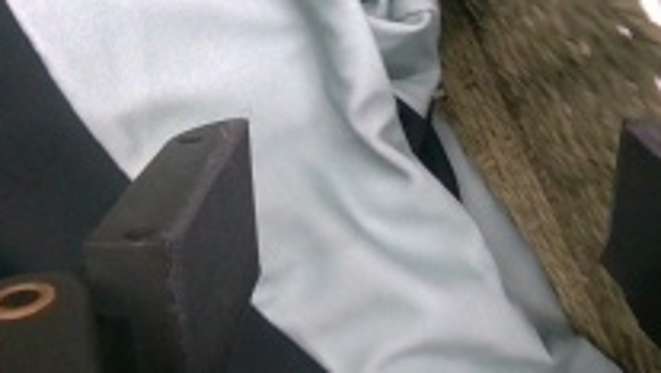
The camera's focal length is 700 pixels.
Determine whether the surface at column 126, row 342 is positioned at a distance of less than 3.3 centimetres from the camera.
no
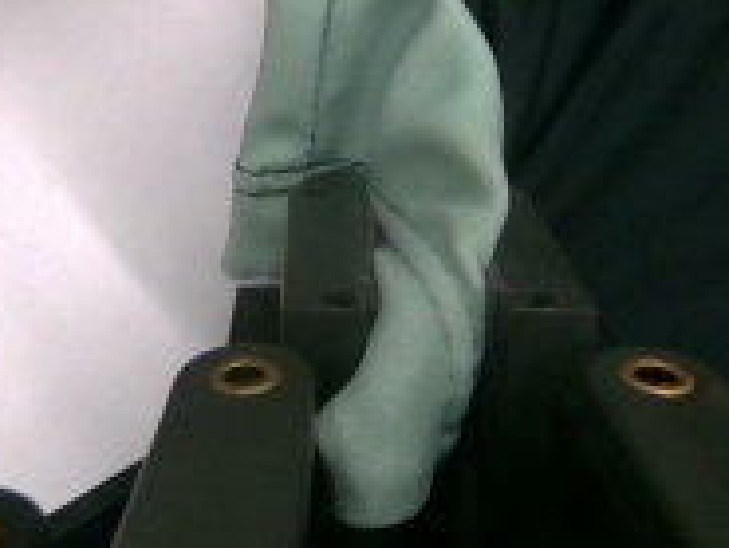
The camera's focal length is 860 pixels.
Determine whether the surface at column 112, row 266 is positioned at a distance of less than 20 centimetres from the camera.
yes
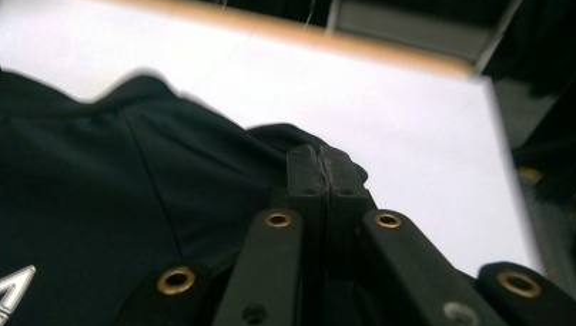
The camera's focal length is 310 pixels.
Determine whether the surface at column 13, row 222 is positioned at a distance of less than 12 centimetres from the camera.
no
